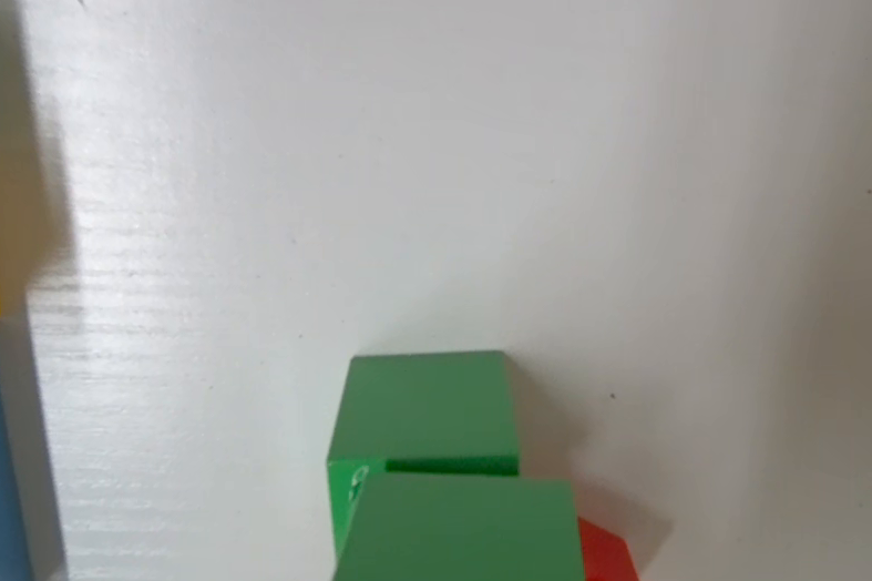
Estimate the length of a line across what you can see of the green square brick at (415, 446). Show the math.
True span ≈ 3.3 cm
Opposite edges: (328, 453), (517, 440)
Span in the image = √((517 − 328)² + (453 − 440)²) = 189 px
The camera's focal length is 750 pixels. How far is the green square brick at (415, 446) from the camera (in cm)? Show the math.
Depth = focal length × true span / span in the image = 750 × 3.3 / 189 = 13.1 cm
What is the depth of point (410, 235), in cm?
14.5
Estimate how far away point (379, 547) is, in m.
0.100
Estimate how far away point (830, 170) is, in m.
0.145
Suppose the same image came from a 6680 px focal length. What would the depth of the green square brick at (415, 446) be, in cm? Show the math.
Depth = focal length × true span / span in the image = 6680 × 3.3 / 189 = 116.6 cm
